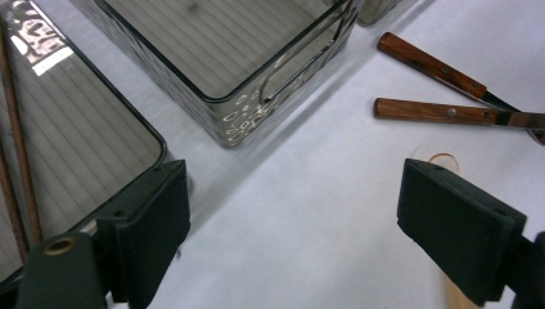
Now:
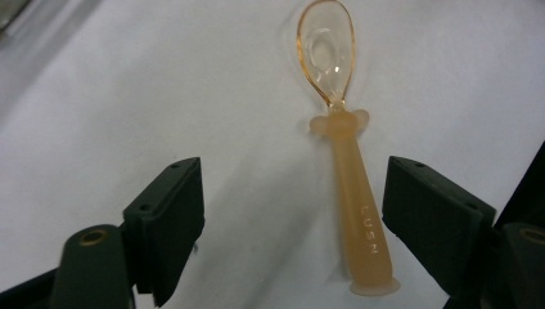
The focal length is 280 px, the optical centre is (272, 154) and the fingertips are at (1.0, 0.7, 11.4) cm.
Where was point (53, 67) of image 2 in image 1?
[265, 164]
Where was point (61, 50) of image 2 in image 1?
[271, 155]
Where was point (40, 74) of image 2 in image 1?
[257, 167]
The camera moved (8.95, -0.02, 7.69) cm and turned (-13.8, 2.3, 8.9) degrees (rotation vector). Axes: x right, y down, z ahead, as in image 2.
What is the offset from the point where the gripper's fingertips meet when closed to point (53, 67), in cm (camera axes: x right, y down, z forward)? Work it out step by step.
Same point in image 1: (265, 164)
Lens distortion: small
With the camera's turn undone = (265, 164) rotated by (13.8, -2.3, -8.9) degrees = (250, 98)
Disparity in x = 250 - 53 = 197 px
Pixels from centre = 250 - 272 = -22 px
Depth = (focal length * move right - pixels from centre * move ahead) / disparity = (280 * 8.95 - (-22) * 7.69) / 197 = (2506 - (-169.18)) / 197 = 2675.18 / 197 = 13.6 cm
Right of the camera ≈ -10.8 cm
Down from the camera ≈ -4.3 cm
From the fingertips = (right, down, depth) - fingertips = (-10.8, -4.3, 13.6) - (1.0, 0.7, 11.4) = (-11.8, -5.0, 2.2) cm
Is that point where the fingertips would close? no
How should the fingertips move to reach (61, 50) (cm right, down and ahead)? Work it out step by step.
Same point in image 1: (271, 155)
Lens distortion: small
With the camera's turn undone = (271, 155) rotated by (13.8, -2.3, -8.9) degrees = (254, 88)
Disparity in x = 254 - 61 = 193 px
Pixels from centre = 254 - 272 = -18 px
Depth = (focal length * move right - pixels from centre * move ahead) / disparity = (280 * 8.95 - (-18) * 7.69) / 193 = (2506 - (-138.42)) / 193 = 2644.42 / 193 = 13.7 cm
Right of the camera ≈ -10.5 cm
Down from the camera ≈ -5.1 cm
From the fingertips = (right, down, depth) - fingertips = (-10.5, -5.1, 13.7) - (1.0, 0.7, 11.4) = (-11.5, -5.8, 2.3) cm
Is that point where the fingertips would close? no
